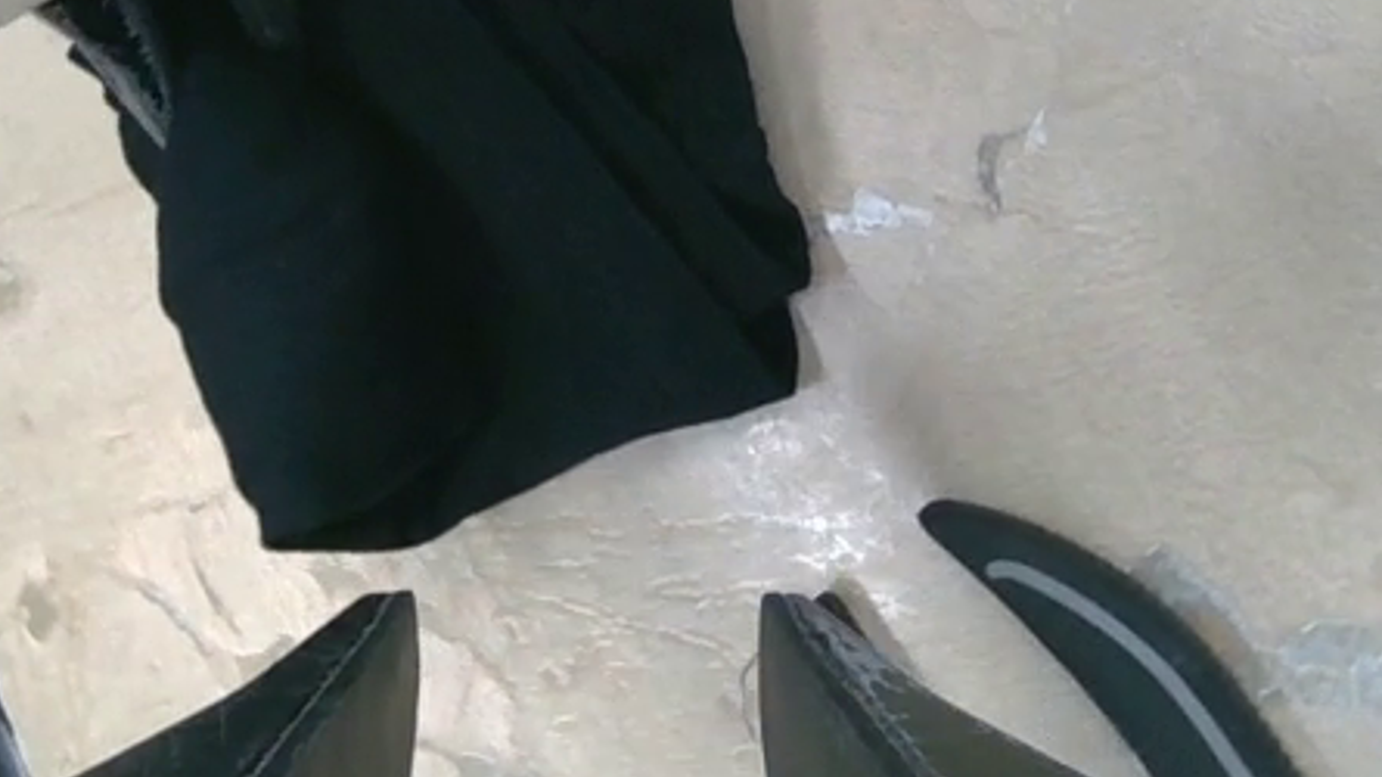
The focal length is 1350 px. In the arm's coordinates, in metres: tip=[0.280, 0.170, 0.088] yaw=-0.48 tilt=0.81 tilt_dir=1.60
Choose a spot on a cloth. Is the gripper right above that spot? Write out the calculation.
Cloth: at (479, 222)
Where the gripper would land: (807, 480)
Error right in the picture ≈ -0.055 m
Error up in the picture ≈ 0.042 m
Picture right, in the arm's axes = (cos(yaw), sin(yaw)) = (cos(-0.48), sin(-0.48)) = (0.887, -0.462)
Picture up, in the arm's axes = (-sin(yaw), cos(yaw)) = (0.462, 0.887)
Move = error right × picture right + error up × picture up = -0.055 × (0.887, -0.462) + 0.042 × (0.462, 0.887) = (-0.029, 0.063) m
New position = tip + move = (0.280, 0.170) + (-0.029, 0.063) = (0.251, 0.233) m
Distance to move = √((-0.029)² + 0.063²) = 0.069 m
Lined up (within 0.02 m)? 0.069 ≥ 0.02, so no
